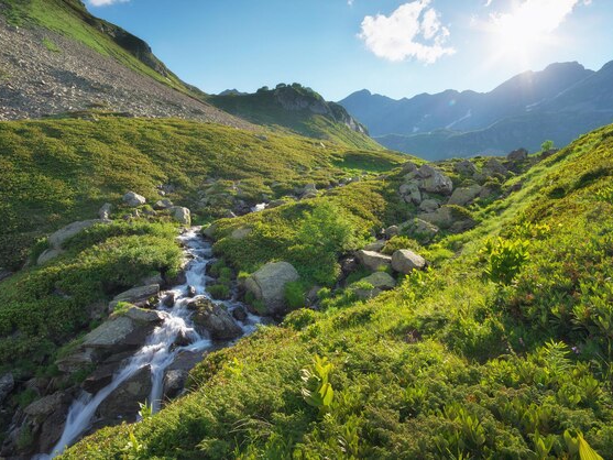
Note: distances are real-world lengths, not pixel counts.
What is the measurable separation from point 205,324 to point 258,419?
10.1 m

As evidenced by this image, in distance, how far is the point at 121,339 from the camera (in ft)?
49.2

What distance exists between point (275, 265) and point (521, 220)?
1355 cm

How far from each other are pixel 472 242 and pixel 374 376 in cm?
1479

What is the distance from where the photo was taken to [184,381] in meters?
13.1

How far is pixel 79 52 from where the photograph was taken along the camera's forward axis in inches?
3141

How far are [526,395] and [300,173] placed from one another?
1831 inches

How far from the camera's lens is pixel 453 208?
27.4 m

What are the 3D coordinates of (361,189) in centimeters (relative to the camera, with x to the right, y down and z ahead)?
(554, -403, 3466)

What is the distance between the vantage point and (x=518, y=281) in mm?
9042

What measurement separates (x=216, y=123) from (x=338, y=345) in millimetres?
68701

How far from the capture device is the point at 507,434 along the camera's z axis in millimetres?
4905

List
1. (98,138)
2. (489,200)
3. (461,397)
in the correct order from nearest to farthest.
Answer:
(461,397) → (489,200) → (98,138)

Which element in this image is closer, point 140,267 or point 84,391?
point 84,391

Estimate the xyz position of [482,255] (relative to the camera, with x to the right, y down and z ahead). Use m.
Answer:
(7.33, 1.07, 14.18)

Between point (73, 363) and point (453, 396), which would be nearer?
point (453, 396)

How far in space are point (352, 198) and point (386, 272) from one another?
1433cm

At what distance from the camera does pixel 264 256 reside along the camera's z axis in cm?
2247

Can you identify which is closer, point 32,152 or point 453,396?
point 453,396

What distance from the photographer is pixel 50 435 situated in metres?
12.6

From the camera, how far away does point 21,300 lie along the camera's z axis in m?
17.3

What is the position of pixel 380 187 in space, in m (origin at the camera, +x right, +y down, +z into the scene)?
(7.67, -4.39, 35.76)

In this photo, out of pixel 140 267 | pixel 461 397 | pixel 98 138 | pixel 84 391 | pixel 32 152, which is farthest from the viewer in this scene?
pixel 98 138
